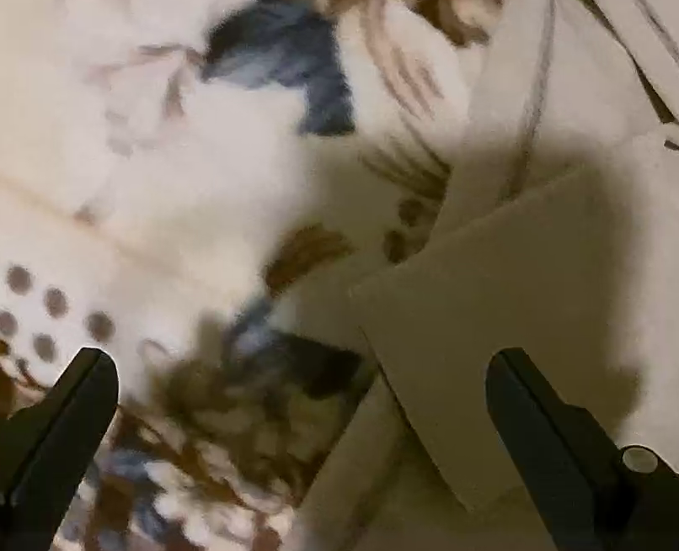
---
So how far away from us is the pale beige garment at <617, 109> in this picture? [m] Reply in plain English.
Estimated at 0.179 metres.
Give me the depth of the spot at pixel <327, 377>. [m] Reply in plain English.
Estimated at 0.177 metres.
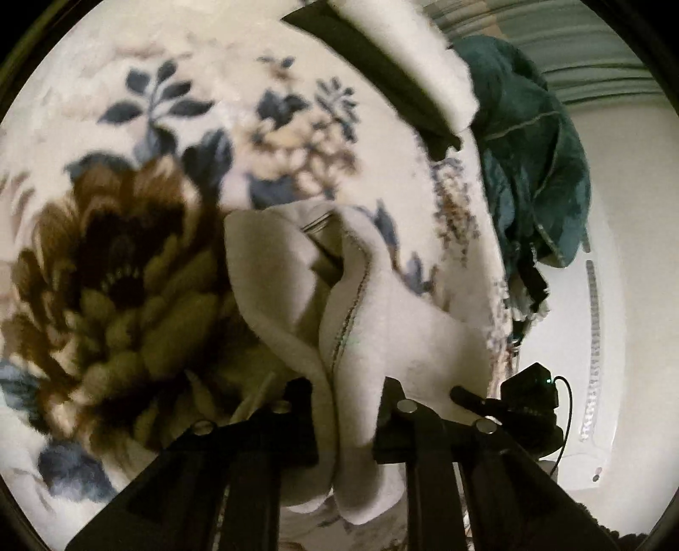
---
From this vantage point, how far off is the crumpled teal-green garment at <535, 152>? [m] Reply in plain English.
0.511 metres or so.
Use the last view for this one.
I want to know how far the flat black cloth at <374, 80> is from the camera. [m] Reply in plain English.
I'd say 0.251 metres.
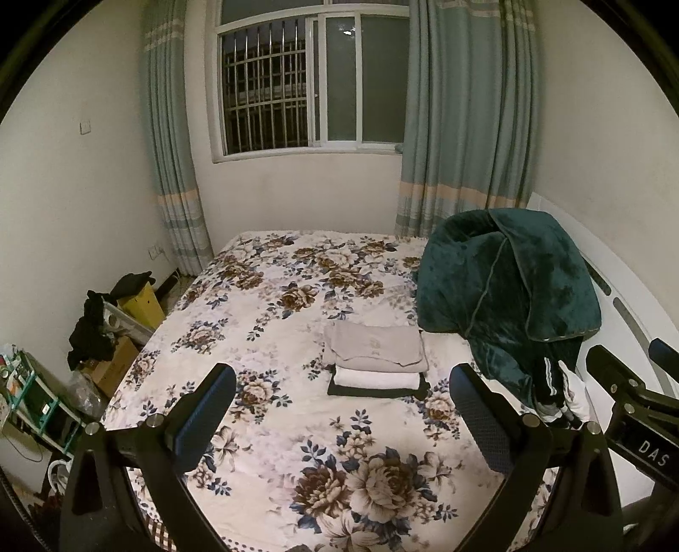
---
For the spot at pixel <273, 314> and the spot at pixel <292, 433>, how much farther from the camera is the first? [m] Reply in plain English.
0.366 metres.
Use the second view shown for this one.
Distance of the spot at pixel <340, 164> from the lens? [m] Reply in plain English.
Maybe 0.206 metres.
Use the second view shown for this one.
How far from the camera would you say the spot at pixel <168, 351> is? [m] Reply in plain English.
Maybe 0.101 metres.
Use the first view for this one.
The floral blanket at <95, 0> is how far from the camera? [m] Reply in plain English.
0.186 metres.
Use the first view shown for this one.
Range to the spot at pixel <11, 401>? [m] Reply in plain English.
Roughly 0.181 metres.
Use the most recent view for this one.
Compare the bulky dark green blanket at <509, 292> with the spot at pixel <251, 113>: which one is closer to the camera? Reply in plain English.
I'd say the bulky dark green blanket at <509, 292>.
